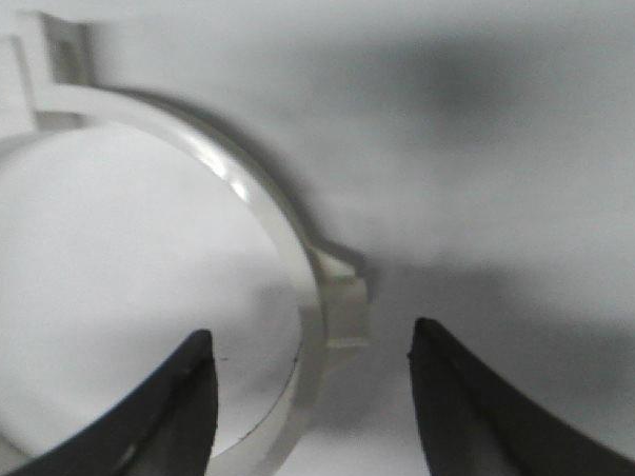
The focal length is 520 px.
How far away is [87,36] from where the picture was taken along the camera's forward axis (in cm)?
13.3

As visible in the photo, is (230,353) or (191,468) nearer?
(191,468)

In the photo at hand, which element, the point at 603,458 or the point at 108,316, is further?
the point at 108,316

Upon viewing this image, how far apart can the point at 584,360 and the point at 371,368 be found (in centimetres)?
6.0

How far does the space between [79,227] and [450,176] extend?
0.103 m

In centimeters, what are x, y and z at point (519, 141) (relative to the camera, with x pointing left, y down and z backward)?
(-5.3, -2.5, -13.7)

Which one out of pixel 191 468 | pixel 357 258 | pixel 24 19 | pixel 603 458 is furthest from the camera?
pixel 357 258

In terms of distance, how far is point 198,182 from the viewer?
0.469 ft

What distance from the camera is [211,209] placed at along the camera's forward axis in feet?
0.475

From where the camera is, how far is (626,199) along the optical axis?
14.0 centimetres

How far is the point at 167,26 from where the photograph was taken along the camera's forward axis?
0.433ft

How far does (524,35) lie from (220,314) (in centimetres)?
11.1

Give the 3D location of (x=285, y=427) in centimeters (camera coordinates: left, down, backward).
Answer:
(0.8, 4.9, -13.7)

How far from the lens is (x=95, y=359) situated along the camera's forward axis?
155 millimetres

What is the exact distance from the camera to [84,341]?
0.153 m

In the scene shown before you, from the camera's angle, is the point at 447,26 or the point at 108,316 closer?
the point at 447,26

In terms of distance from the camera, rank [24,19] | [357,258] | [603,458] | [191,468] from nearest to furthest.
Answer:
1. [603,458]
2. [191,468]
3. [24,19]
4. [357,258]

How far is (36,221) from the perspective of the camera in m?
0.145

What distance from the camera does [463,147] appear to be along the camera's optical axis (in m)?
0.137

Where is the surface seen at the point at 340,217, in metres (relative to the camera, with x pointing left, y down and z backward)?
(-0.006, -0.006, -0.142)

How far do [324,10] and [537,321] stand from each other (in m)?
0.102

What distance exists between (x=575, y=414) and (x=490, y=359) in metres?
0.031

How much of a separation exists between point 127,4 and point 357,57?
0.198 ft
